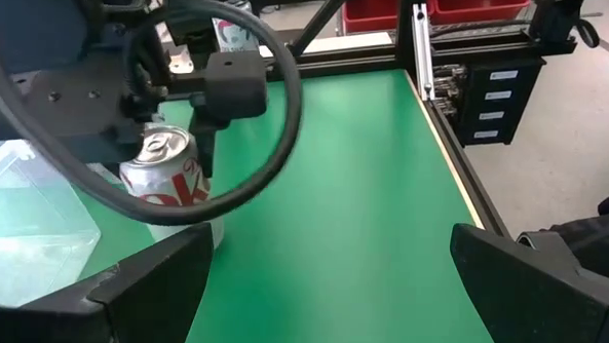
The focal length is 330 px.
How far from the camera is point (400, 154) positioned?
43.7 cm

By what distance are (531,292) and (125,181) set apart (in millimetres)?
260

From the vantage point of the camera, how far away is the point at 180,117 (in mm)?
559

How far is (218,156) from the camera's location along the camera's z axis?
468 mm

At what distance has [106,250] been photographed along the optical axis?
14.31 inches

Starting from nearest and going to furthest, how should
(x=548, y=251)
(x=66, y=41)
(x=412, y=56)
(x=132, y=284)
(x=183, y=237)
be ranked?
1. (x=132, y=284)
2. (x=183, y=237)
3. (x=66, y=41)
4. (x=548, y=251)
5. (x=412, y=56)

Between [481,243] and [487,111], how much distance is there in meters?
0.644

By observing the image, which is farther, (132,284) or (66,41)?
(66,41)

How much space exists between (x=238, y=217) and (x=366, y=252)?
0.489 feet

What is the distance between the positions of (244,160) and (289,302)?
21.7 centimetres

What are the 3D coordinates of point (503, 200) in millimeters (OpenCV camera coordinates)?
(810, 119, 1343)

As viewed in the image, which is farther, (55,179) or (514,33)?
(514,33)

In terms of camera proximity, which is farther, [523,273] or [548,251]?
[548,251]

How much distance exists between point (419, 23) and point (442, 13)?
2.035 metres

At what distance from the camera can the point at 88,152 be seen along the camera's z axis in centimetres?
17.5

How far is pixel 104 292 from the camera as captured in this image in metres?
0.061

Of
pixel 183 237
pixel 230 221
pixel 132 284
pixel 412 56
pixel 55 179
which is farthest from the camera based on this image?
pixel 412 56

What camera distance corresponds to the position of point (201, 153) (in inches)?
10.38

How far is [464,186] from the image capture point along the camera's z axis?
1.258ft

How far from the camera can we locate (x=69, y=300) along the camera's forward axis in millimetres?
58

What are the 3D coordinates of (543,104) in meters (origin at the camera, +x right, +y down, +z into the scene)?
(1.318, -0.371, 1.825)

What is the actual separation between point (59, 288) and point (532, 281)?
40.3 centimetres

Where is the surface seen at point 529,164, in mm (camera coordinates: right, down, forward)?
(1008, -30, 1481)
